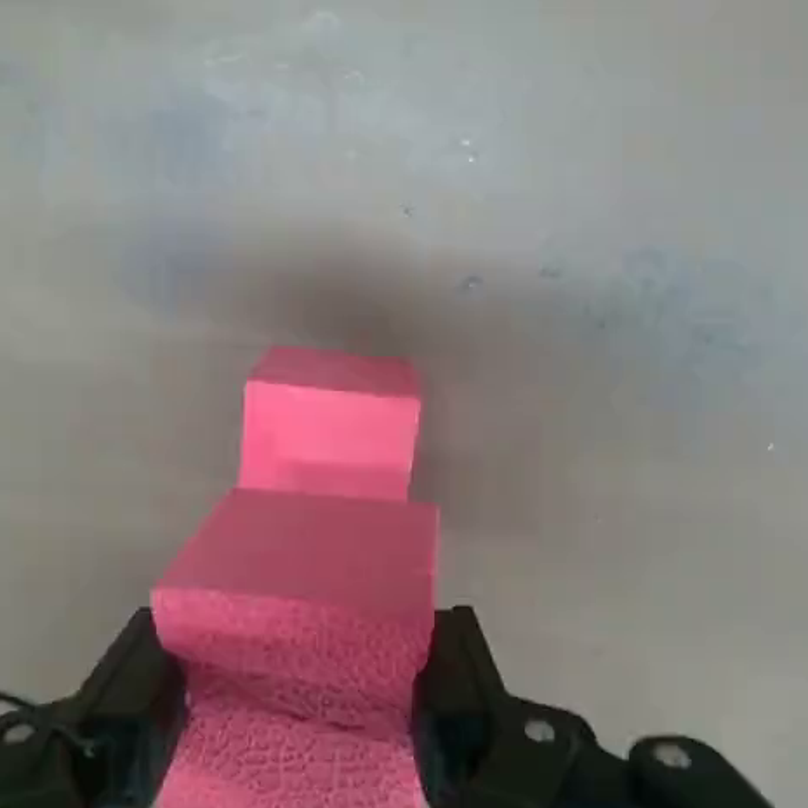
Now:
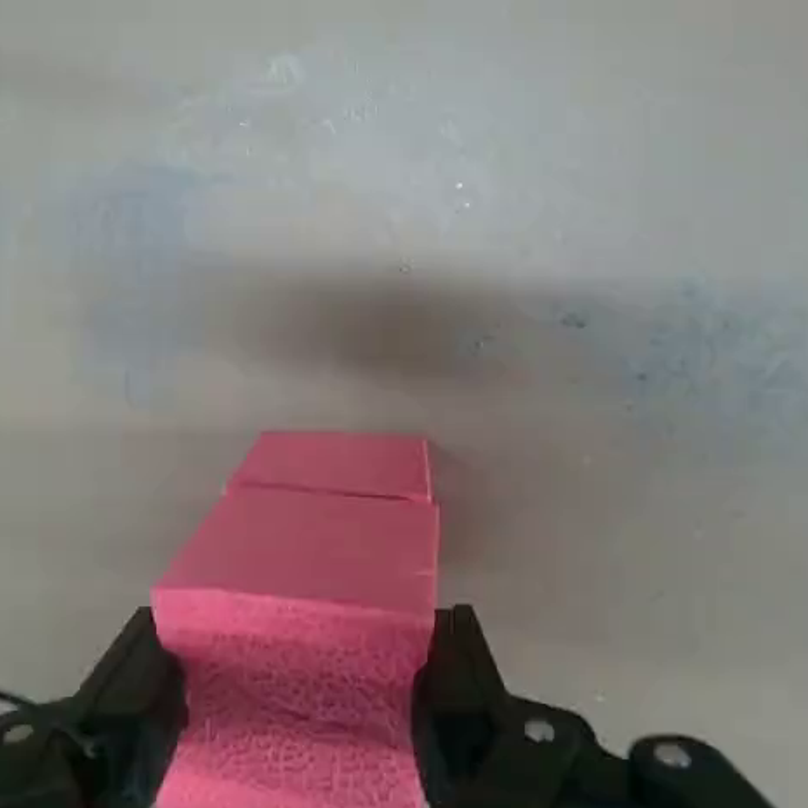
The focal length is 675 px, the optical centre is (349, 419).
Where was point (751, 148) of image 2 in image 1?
[714, 136]
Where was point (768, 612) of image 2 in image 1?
[689, 543]
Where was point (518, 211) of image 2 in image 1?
[511, 171]
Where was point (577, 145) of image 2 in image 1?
[568, 118]
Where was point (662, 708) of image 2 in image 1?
[593, 622]
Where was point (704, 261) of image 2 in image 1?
[665, 231]
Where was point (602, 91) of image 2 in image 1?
[593, 72]
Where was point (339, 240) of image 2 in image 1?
[352, 183]
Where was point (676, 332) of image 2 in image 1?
[636, 292]
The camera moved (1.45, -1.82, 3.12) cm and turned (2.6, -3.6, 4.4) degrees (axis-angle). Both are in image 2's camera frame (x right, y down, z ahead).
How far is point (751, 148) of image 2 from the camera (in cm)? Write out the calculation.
In image 1: (714, 136)
Lens distortion: small
With the camera's turn undone = (714, 136) rotated by (-2.6, 3.6, -4.4) degrees = (741, 133)
Shift in y = 133 − 148 = -15 px
Pixels from centre = 133 − 419 = -286 px
Depth = (focal length × move down − pixels from centre × move ahead) ÷ shift = (675 × (-1.82) − (-286) × 3.12) ÷ (-15) = (-1228.5 − (-892.32)) ÷ (-15) = -336.18 ÷ (-15) = 22.4 cm
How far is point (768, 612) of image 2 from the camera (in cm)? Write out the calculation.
In image 1: (689, 543)
Lens distortion: small
With the camera's turn undone = (689, 543) rotated by (-2.6, 3.6, -4.4) degrees = (758, 550)
Shift in y = 550 − 612 = -62 px
Pixels from centre = 550 − 419 = 131 px
Depth = (focal length × move down − pixels from centre × move ahead) ÷ shift = (675 × (-1.82) − 131 × 3.12) ÷ (-62) = (-1228.5 − 408.72) ÷ (-62) = -1637.22 ÷ (-62) = 26.4 cm
